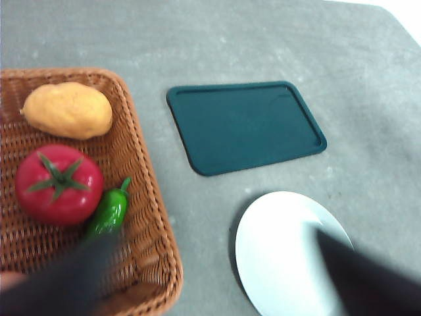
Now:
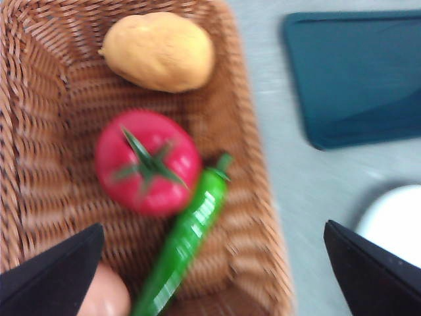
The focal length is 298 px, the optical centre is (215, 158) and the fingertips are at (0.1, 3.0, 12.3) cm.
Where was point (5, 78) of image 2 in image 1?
out of view
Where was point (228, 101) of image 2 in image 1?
[126, 140]
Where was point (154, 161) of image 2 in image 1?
[64, 177]
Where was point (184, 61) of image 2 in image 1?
[88, 113]
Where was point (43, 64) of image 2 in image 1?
out of view
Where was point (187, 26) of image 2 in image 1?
[90, 90]
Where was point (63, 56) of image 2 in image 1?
out of view
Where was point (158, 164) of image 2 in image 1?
[68, 179]
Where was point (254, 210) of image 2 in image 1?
[150, 212]
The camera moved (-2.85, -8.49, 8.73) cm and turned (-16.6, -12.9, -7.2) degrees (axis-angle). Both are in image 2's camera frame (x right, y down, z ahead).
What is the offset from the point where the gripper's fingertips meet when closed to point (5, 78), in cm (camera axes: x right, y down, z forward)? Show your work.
Same point in image 1: out of view, so can't triangulate
Estimated depth ≈ 22.5 cm
Right of the camera = (x - centre x) * depth / focal length = (5 - 215) * 22.5 / 298 = -15.9 cm
Down from the camera = (y - centre y) * depth / focal length = (78 - 158) * 22.5 / 298 = -6.0 cm
Offset = (right, down, depth) - fingertips = (-15.9, -6.0, 22.5) - (0.1, 3.0, 12.3) = (-16.0, -9.0, 10.2) cm
Between the fingers? no
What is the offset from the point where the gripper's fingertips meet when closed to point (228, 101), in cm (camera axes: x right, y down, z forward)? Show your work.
Same point in image 1: (126, 140)
Lens distortion: small
With the camera's turn undone = (126, 140) rotated by (16.6, 12.9, 7.2) degrees = (201, 44)
Disparity in y = 44 - 101 = -57 px
Pixels from centre = 44 - 158 = -114 px
Depth = (focal length * move down - pixels from centre * move ahead) / disparity = (298 * (-8.49) - (-114) * 8.73) / (-57) = (-2530.02 - (-995.22)) / (-57) = -1534.8 / (-57) = 26.9 cm
Right of the camera = (x - centre x) * depth / focal length = (228 - 215) * 26.9 / 298 = 1.2 cm
Down from the camera = (y - centre y) * depth / focal length = (101 - 158) * 26.9 / 298 = -5.1 cm
Offset = (right, down, depth) - fingertips = (1.2, -5.1, 26.9) - (0.1, 3.0, 12.3) = (1.1, -8.1, 14.6) cm
Between the fingers? no
